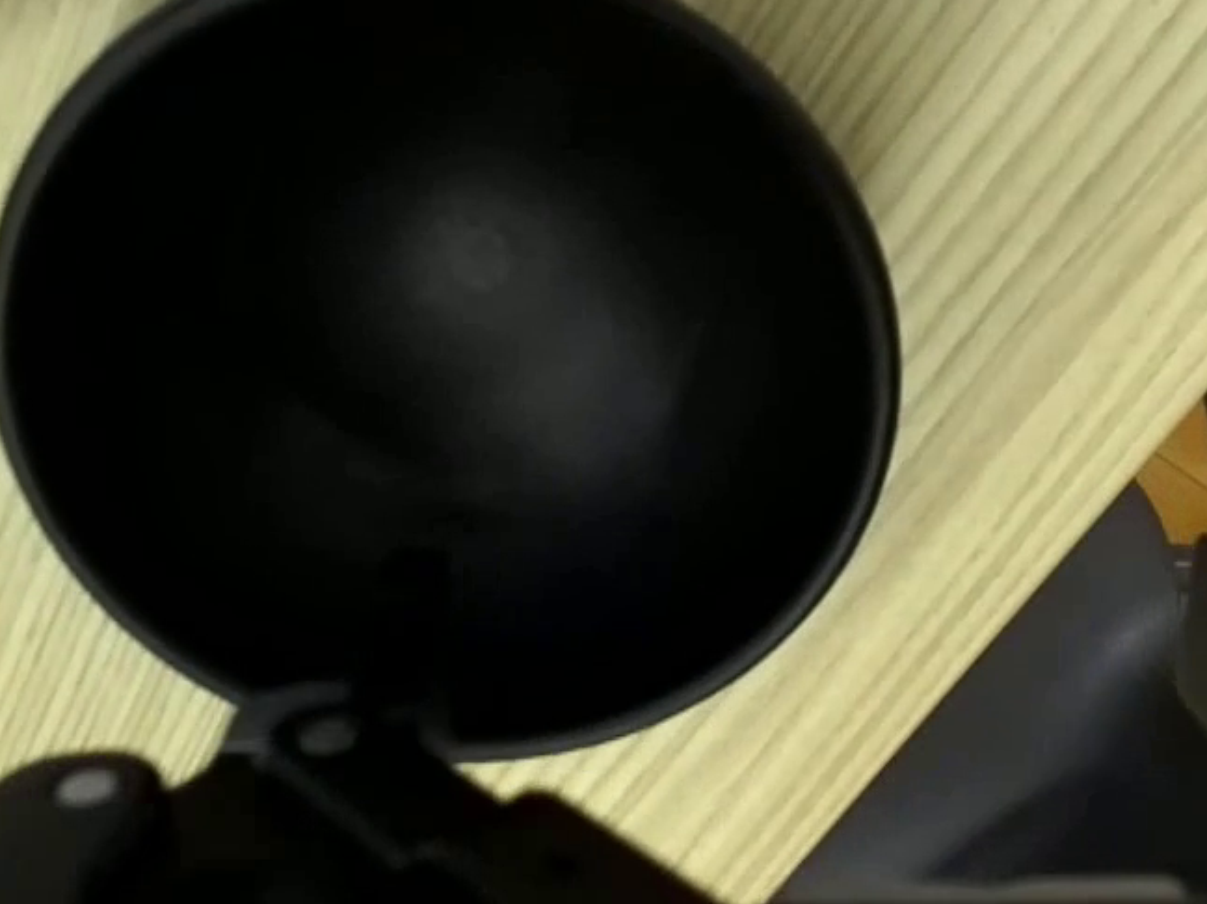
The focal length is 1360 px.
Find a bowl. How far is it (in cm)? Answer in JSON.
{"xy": [449, 339], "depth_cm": 22.9}
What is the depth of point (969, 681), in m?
0.61
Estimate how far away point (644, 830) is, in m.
0.30
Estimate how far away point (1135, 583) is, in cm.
59.1
